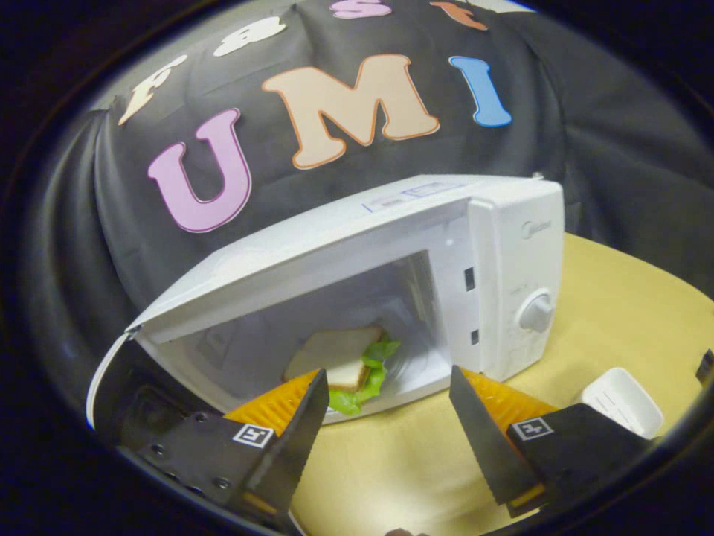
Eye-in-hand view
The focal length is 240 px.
depth at the sandwich @ <346, 365>	25.5 centimeters.
relative depth the spot at <484, 158> wrt the microwave @ <503, 252>	37.3 centimeters.
depth reading for the spot at <279, 410>	8.9 centimeters.
estimated depth of the spot at <410, 239>	15.6 centimeters.
less depth (the spot at <561, 147> vs the spot at <362, 97>)	The spot at <362, 97>.
measured depth of the spot at <418, 429>	21.7 centimeters.
Euclidean distance the spot at <410, 239> to the microwave @ <503, 252>	6.8 centimeters.
